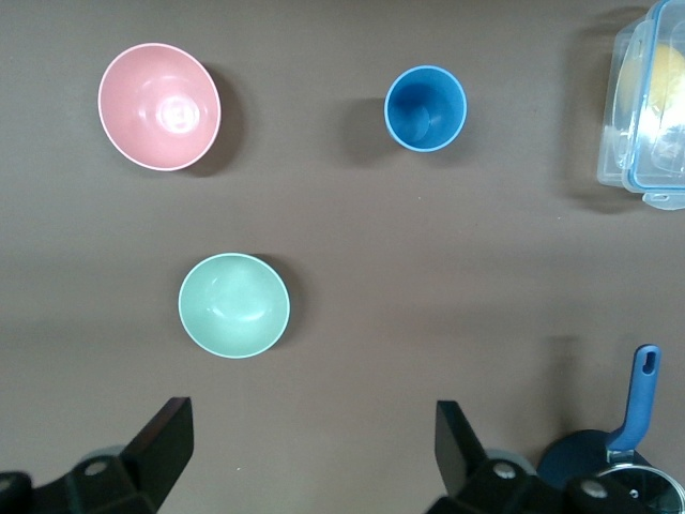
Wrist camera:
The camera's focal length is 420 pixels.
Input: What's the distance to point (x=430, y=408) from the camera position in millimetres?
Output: Estimated at 598 millimeters.
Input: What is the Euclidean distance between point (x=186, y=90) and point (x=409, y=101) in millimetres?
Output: Roughly 267 millimeters in a straight line.
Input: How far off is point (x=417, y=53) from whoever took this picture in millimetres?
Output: Depth: 497 millimeters.
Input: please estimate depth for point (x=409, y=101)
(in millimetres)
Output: The camera is 502 millimeters from point (x=409, y=101).
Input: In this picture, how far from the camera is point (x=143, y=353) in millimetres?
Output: I'd estimate 572 millimeters.
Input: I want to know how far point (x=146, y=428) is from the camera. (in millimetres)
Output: It's about 125 millimeters away.
